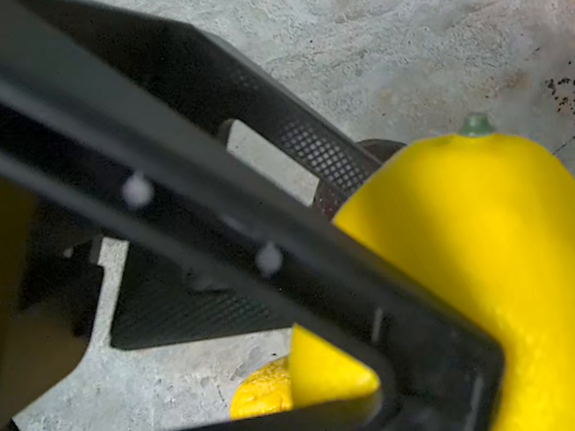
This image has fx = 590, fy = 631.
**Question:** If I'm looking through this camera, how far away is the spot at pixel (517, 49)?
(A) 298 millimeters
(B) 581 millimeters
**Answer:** A

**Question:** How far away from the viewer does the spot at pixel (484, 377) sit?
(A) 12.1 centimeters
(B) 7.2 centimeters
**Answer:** B

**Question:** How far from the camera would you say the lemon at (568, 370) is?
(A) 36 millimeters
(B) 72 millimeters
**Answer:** B

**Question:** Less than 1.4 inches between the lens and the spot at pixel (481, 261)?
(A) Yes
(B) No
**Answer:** B

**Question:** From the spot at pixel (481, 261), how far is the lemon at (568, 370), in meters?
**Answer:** 0.017 meters

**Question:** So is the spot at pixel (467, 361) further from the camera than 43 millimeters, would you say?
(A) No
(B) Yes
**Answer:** B

